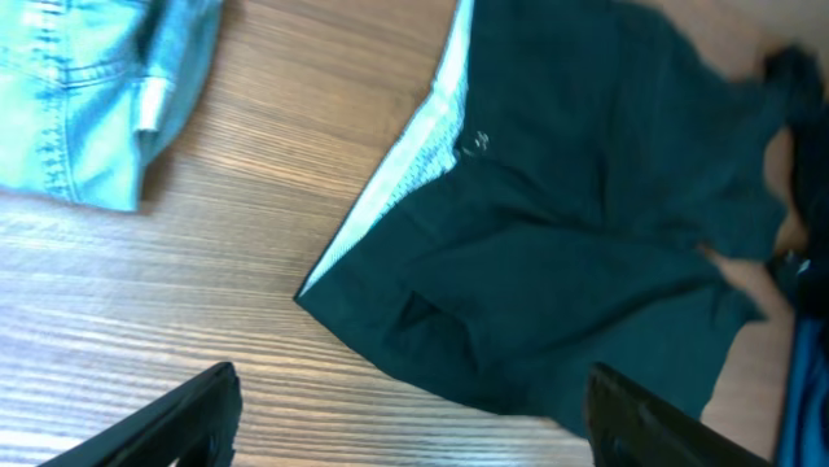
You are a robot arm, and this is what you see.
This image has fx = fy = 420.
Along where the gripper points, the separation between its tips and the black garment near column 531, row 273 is 29 centimeters.
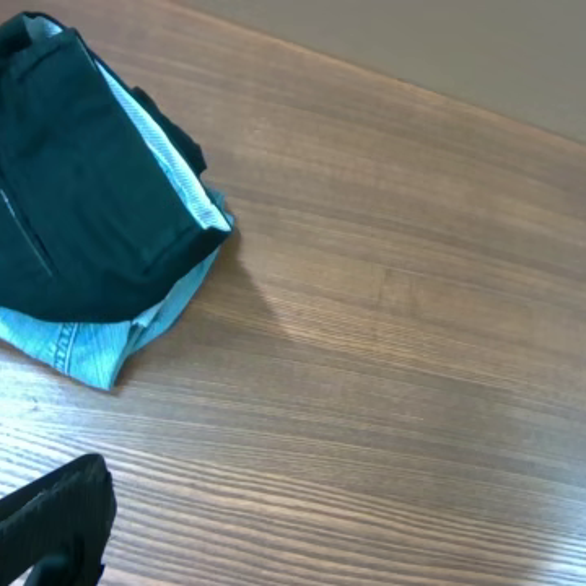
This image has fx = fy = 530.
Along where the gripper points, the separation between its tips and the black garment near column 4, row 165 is 28 centimeters.
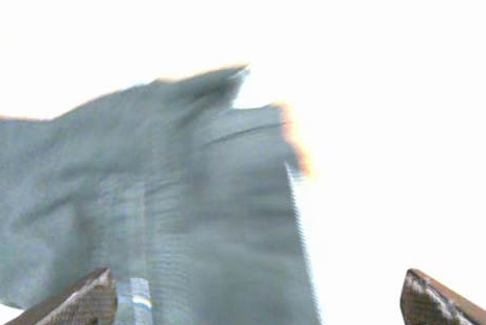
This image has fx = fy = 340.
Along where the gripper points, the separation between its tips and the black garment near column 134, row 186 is 9 centimeters.
